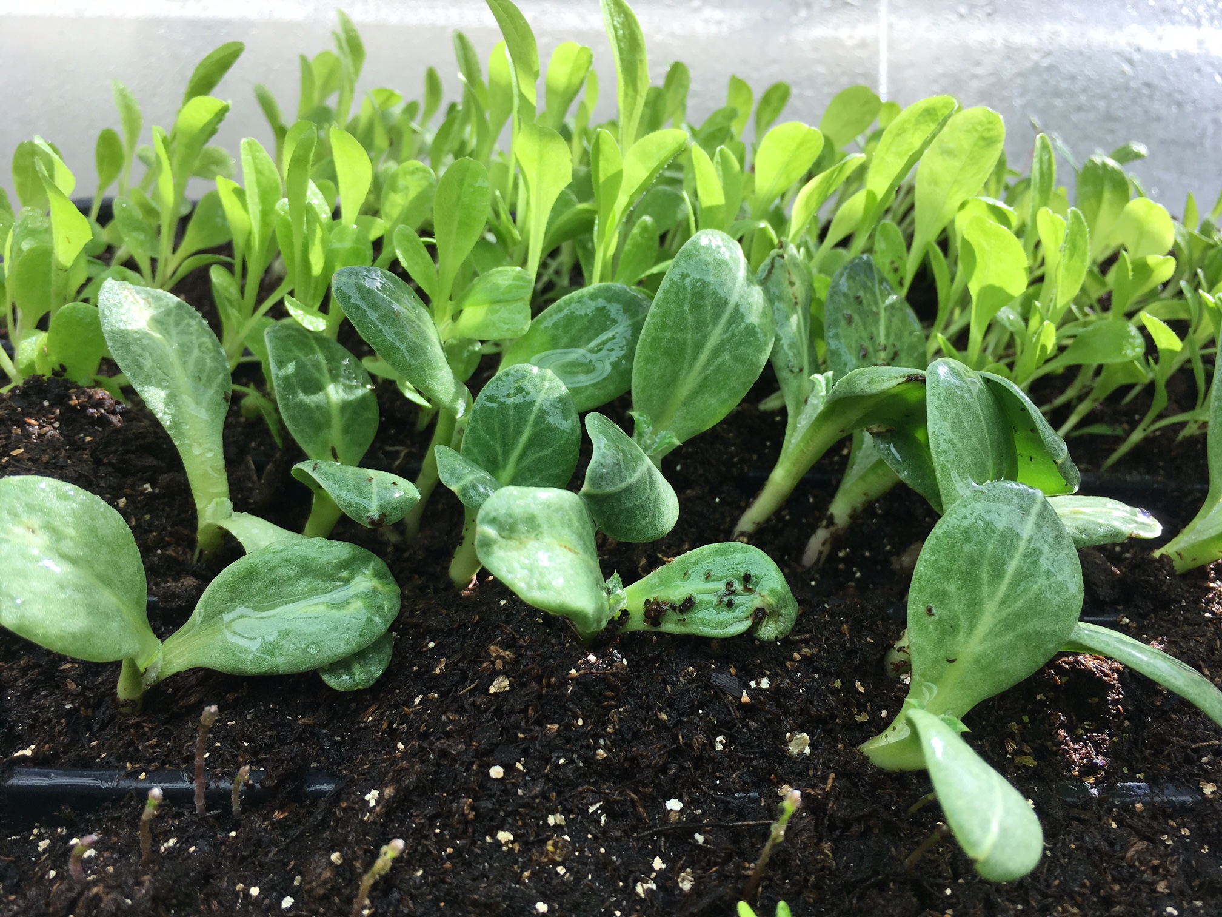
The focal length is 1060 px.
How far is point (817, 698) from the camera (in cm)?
14.9
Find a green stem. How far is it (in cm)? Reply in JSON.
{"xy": [430, 469], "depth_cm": 17.8}
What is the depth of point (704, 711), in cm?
14.7
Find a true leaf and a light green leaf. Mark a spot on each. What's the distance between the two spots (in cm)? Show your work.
True leaf: at (287, 612), depth ≈ 14.7 cm
Light green leaf: at (174, 380), depth ≈ 16.4 cm
Gap in the image plane ≈ 4.0 cm
Depth gap = 16.4 − 14.7 = 1.7 cm
Distance = √(gap in the image plane² + depth gap²) = √(4.0² + 1.7²) = 4.3 cm
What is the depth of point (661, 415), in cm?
16.3
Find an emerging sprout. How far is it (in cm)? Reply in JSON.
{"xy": [774, 839], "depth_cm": 12.1}
